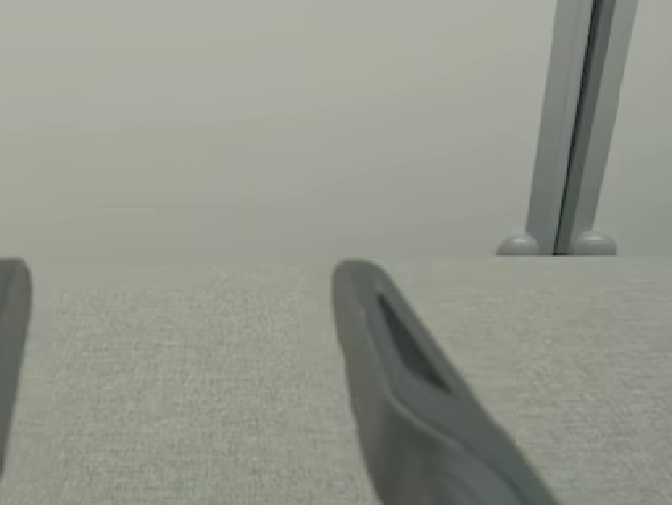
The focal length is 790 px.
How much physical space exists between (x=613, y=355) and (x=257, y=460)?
168mm

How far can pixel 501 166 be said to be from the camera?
0.765m

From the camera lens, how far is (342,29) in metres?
0.692

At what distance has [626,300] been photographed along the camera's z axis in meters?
0.424

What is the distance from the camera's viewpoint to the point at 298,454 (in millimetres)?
309

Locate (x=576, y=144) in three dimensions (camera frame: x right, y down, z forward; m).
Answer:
(0.220, -0.102, 0.774)

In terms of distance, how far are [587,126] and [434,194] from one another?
14.7cm

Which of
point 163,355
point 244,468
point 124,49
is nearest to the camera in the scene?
point 244,468

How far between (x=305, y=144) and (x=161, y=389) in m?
0.427

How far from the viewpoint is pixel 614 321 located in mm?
401

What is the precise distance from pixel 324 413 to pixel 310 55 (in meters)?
0.439

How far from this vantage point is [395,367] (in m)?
0.089

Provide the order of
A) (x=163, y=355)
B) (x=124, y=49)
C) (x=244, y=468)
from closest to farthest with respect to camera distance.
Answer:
(x=244, y=468), (x=163, y=355), (x=124, y=49)

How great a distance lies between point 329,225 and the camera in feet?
2.552

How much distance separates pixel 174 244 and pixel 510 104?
1.105ft

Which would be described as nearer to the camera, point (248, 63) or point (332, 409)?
point (332, 409)

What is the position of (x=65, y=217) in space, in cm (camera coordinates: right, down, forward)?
(-26.2, -3.6, 75.5)

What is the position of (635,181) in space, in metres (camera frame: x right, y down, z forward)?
(0.277, -0.068, 0.789)

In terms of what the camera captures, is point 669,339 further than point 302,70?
No

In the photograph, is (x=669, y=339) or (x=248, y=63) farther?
(x=248, y=63)

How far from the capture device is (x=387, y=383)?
88 millimetres

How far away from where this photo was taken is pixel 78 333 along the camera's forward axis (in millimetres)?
388

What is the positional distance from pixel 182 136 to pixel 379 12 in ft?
0.675
